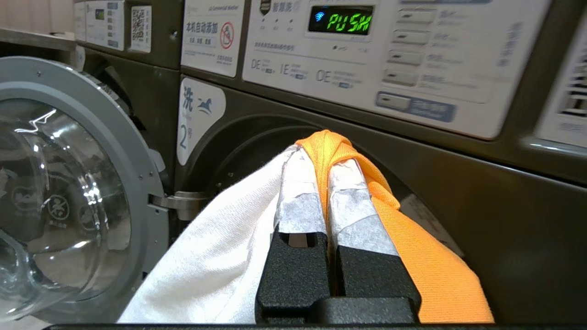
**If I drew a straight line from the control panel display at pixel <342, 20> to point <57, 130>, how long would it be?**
0.485 m.

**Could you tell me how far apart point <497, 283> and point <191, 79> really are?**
0.442 m.

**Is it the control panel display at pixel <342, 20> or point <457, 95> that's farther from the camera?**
The control panel display at pixel <342, 20>.

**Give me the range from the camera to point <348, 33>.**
0.263 m.

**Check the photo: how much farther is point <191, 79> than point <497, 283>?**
0.247 m.

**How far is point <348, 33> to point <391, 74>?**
0.058 m.

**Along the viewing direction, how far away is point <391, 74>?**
0.241 m.

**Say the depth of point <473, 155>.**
0.210 m.

